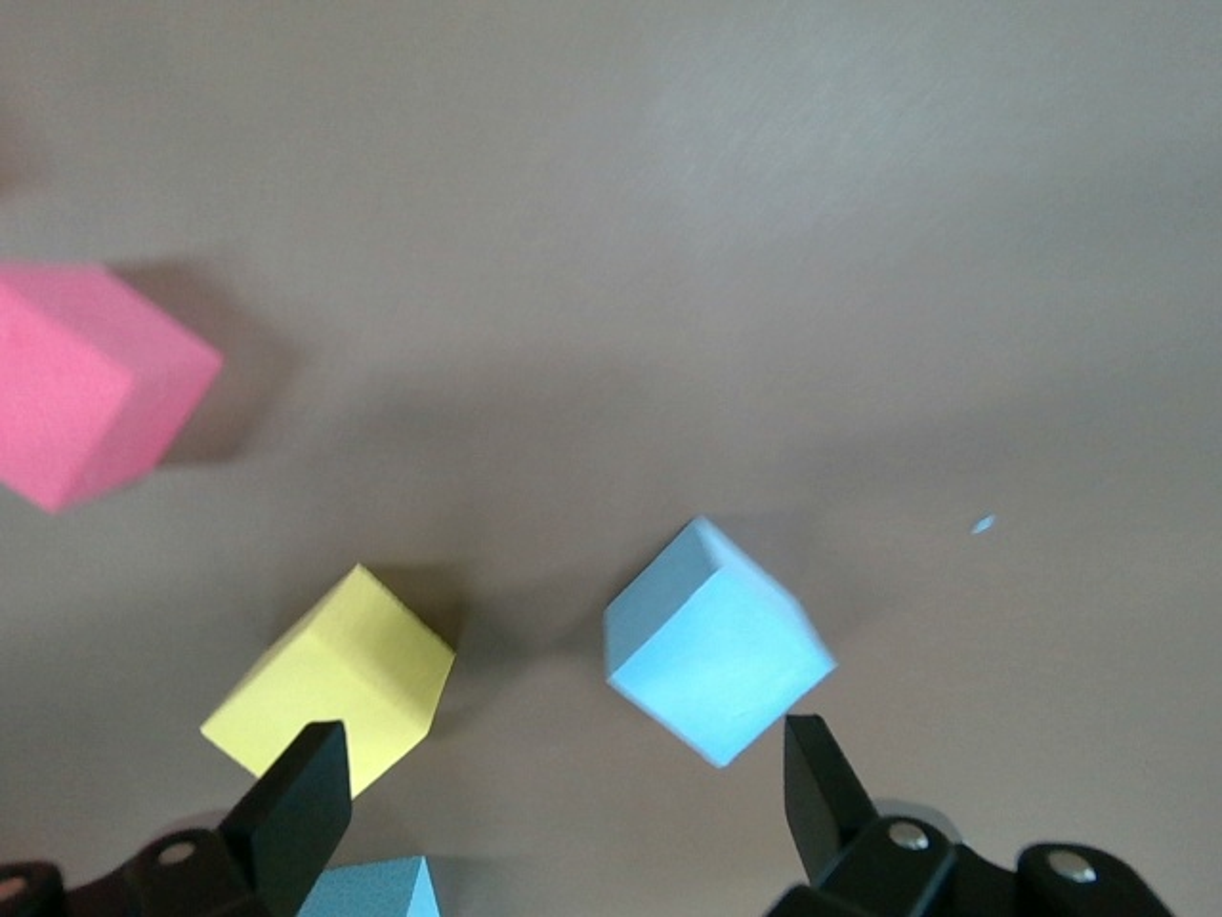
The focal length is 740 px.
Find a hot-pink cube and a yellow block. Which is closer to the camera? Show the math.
Hot-pink cube: pixel (104, 377), depth ~ 24.3 cm
Yellow block: pixel (358, 663), depth ~ 27.5 cm
Compare the depths: 24.3 < 27.5
Answer: hot-pink cube
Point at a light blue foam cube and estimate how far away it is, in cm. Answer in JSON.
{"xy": [715, 650], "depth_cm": 27.2}
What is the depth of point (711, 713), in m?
0.278
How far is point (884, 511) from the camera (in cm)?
32.4
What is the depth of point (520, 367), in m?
0.304
